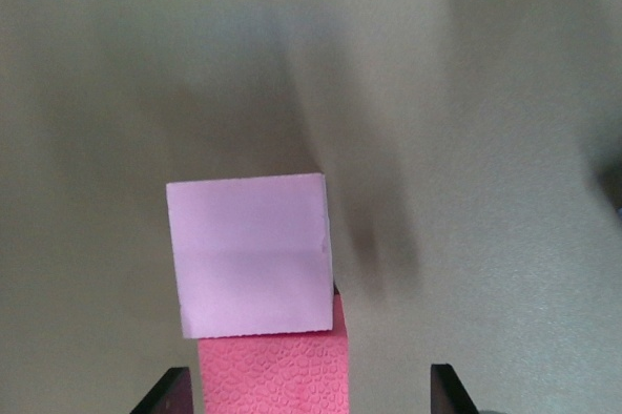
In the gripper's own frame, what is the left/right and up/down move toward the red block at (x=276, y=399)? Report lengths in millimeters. left by 14 millimetres and down by 11 millimetres
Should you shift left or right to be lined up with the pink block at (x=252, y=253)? left
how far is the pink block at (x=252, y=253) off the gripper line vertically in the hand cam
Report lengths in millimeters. up by 48 millimetres
